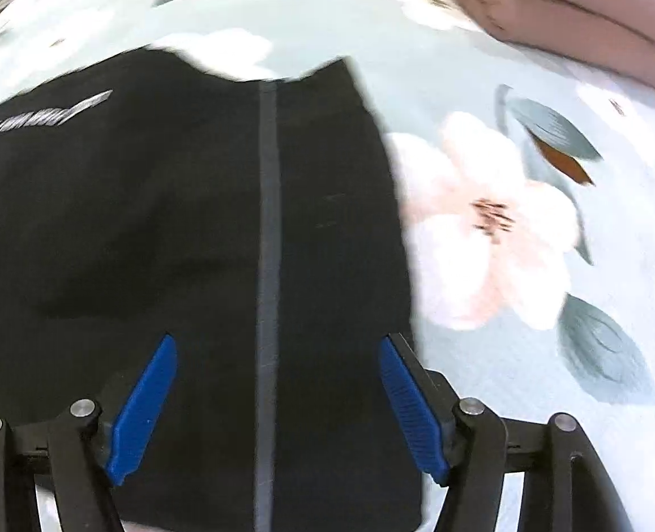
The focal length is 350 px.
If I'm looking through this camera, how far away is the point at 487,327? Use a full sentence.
The distance between the lens and the point at 487,327 is 0.20m.

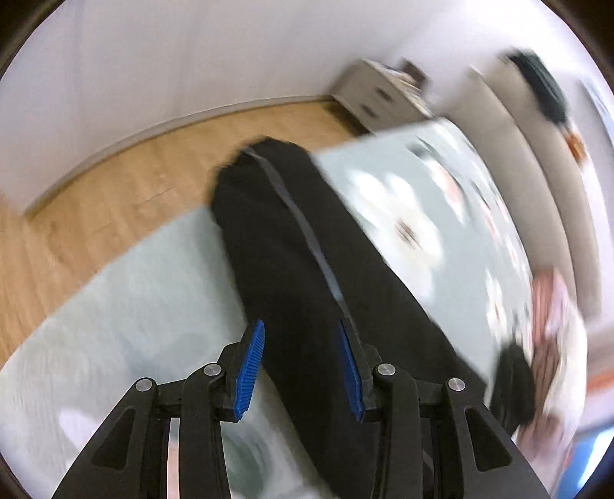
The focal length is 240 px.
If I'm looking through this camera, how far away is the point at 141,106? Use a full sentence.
The distance between the lens and the point at 141,106 is 0.49m.

